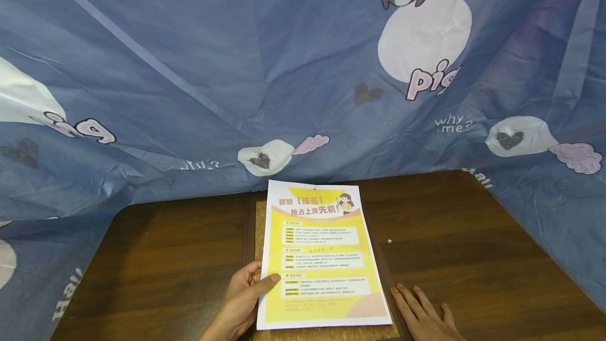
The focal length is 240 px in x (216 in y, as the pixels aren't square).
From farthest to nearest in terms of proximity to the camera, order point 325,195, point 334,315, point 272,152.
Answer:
point 325,195
point 272,152
point 334,315

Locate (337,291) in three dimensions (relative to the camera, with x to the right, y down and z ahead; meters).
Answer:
(0.054, 0.228, 0.406)

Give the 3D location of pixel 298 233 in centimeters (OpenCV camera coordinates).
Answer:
(-1.4, 13.7, 47.4)

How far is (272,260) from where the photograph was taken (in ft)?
1.410

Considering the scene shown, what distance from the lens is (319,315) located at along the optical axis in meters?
0.374

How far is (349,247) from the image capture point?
465mm

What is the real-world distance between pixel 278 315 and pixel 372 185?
0.447 meters

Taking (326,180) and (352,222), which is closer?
(352,222)

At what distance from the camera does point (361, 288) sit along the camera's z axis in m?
0.410

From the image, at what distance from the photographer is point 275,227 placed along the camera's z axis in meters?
0.465

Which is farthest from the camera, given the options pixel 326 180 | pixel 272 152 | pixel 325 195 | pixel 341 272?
pixel 326 180

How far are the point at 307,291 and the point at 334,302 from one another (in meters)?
0.048

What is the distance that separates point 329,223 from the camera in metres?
0.496

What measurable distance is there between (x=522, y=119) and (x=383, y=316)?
1.608 ft

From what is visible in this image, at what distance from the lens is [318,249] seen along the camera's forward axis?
0.459 meters

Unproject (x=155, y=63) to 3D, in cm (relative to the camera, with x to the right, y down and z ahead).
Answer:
(-16.4, -13.1, 26.2)

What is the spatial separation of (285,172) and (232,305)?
1.132 ft

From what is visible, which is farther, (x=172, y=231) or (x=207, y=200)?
(x=207, y=200)

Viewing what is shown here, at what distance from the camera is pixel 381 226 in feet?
1.898

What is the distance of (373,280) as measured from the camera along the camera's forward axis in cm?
42.0

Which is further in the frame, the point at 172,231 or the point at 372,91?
the point at 172,231

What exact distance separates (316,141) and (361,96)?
5.43 inches

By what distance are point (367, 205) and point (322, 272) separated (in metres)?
0.262
